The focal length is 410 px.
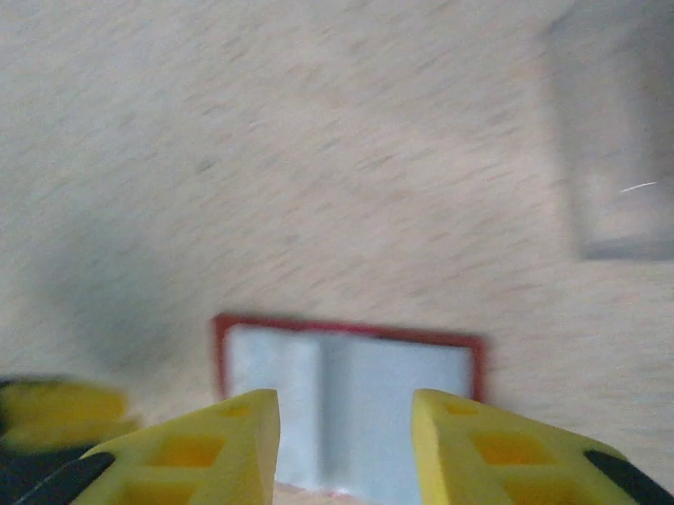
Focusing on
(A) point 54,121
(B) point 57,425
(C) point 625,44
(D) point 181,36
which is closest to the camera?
(C) point 625,44

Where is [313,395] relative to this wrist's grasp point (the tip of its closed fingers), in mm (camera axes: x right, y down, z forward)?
(-15, 42, 135)

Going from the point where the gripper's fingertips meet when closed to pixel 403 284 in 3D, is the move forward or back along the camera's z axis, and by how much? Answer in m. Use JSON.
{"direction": "forward", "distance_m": 0.123}

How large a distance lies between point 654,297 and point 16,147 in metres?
0.403

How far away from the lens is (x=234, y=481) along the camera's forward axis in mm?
60

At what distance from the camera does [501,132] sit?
0.193 m

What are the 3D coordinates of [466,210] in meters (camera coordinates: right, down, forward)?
(0.063, -0.023, 0.202)

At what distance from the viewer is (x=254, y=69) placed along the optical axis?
23.0 cm

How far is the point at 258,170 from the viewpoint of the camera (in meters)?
0.236

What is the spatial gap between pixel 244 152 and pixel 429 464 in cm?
20.1

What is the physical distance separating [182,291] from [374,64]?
17.6 cm

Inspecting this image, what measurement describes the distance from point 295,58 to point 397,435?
209mm

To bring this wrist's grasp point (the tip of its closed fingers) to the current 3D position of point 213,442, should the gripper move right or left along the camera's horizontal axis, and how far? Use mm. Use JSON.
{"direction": "left", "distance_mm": 23}

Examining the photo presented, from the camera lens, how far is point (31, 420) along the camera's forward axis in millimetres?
212

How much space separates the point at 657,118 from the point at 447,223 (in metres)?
0.097

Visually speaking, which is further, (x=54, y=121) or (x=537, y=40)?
(x=54, y=121)

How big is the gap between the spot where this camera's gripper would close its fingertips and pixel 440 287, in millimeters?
129

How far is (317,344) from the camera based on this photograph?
230 millimetres

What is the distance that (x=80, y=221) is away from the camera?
0.932 ft

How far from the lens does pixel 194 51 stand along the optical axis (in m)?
0.241

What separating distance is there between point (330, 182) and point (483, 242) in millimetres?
85

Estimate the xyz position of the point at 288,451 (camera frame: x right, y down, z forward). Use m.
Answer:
(-0.029, 0.113, 0.237)

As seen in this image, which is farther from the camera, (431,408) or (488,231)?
(488,231)

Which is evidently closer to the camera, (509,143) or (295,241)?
(509,143)

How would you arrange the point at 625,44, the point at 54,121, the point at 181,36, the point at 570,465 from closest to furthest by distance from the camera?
the point at 570,465
the point at 625,44
the point at 181,36
the point at 54,121

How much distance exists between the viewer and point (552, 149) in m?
0.187

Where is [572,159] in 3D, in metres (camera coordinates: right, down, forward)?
(0.106, -0.044, 0.185)
